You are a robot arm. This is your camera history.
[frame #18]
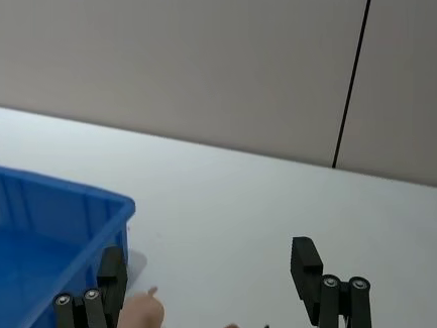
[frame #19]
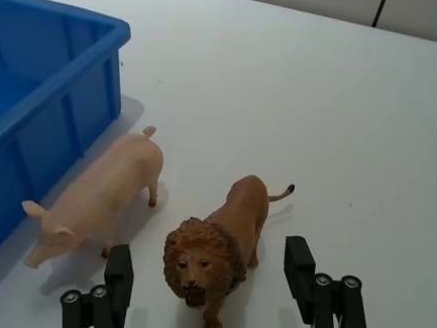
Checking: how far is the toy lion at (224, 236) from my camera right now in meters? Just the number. 0.172
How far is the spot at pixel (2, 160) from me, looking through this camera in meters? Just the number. 0.193
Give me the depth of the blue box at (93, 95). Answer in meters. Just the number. 0.261
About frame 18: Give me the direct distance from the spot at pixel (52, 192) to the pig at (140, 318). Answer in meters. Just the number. 0.164
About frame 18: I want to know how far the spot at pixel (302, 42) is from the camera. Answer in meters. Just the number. 0.514
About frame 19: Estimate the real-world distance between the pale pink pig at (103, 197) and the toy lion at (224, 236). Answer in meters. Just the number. 0.069
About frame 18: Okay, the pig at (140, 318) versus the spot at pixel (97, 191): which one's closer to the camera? pig at (140, 318)
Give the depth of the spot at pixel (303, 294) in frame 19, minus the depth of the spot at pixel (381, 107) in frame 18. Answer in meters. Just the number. -0.371
